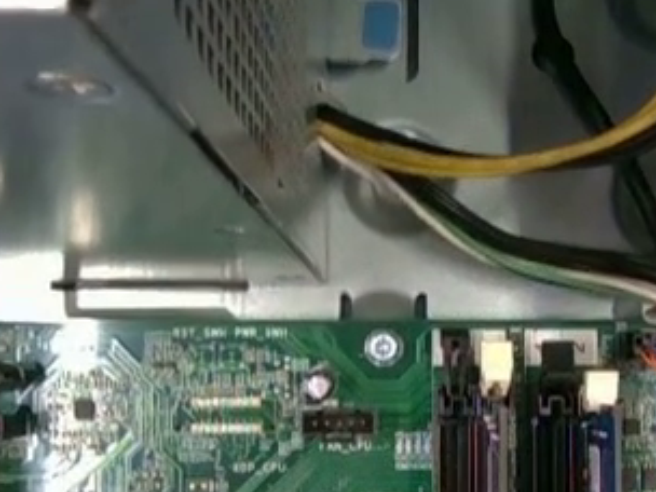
Operator: How far away does the power supply box @ [22, 104] sit from the point where this was shot? Report lengths in centimetres.
Robot: 7.1
Operator: When you look at this photo, can you tell me which of the two, the slot rails @ [471, 471] or the spot at pixel [212, 216], is positioned farther away from the camera that took it?
Robot: slot rails @ [471, 471]
Operator: Between the spot at pixel [594, 480] and the spot at pixel [307, 342], which is nearer the lens?
Robot: spot at pixel [594, 480]
Operator: What's the distance to the spot at pixel [67, 480] from the camera position? Report lengths in centimetres.
Robot: 19.1
Operator: How much distance separates the camera from the spot at pixel [629, 456]? Report lengths in centimetres.
Robot: 18.0
Operator: Depth estimate for the spot at pixel [143, 283], please. Report lengths in centimetres.
Robot: 19.9
Operator: What's the range from the camera to the spot at pixel [510, 467]? Report lengths in centimetres.
Robot: 17.6
